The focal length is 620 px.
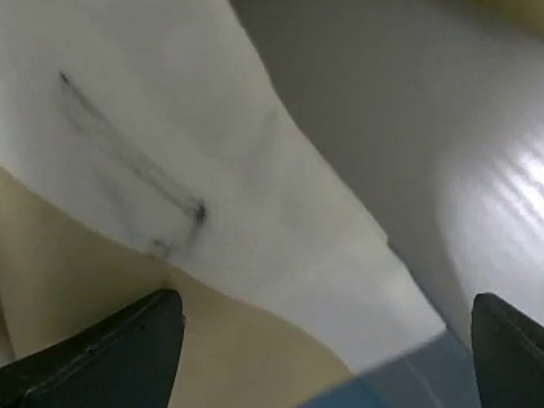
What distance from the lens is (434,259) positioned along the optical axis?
0.707 feet

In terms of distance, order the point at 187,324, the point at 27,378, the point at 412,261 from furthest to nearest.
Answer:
the point at 412,261, the point at 187,324, the point at 27,378

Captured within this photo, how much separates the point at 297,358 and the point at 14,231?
0.344ft

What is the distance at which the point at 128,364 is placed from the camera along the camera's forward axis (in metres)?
0.116

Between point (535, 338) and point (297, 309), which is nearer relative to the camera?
point (535, 338)

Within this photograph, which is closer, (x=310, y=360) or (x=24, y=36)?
(x=24, y=36)

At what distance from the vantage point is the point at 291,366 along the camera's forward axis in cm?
19.6

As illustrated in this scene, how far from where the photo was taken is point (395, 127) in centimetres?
22.5

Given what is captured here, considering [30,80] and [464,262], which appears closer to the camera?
[30,80]

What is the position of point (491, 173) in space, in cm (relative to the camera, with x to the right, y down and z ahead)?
(7.5, -1.1, 20.5)

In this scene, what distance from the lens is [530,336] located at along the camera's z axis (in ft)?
0.343

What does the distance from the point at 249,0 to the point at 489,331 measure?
18.6 centimetres

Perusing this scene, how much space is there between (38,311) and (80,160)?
0.033 m

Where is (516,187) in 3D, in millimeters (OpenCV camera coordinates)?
(83, -6, 200)

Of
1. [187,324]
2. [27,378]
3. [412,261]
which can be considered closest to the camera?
[27,378]

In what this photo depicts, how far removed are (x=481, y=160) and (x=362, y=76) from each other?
0.057 m

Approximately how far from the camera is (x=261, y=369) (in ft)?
0.624

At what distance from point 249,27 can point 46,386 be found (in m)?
0.201

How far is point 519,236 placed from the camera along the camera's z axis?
0.199 meters

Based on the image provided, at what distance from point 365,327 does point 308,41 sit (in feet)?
0.384

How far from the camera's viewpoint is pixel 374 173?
23.0cm

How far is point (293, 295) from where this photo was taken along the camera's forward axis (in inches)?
7.00

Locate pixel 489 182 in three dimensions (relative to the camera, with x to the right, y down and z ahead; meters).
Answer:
(0.075, -0.007, 0.205)
